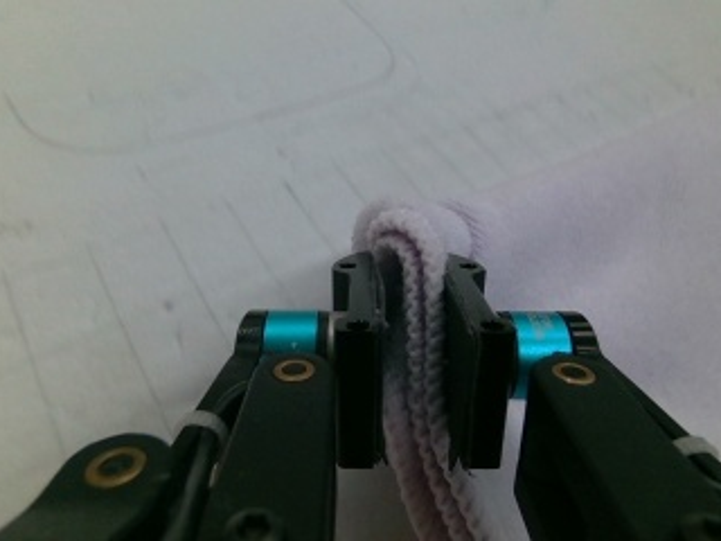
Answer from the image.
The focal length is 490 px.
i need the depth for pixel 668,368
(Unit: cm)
14.4
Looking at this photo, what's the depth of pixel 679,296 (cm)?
16.7
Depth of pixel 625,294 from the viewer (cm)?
16.3
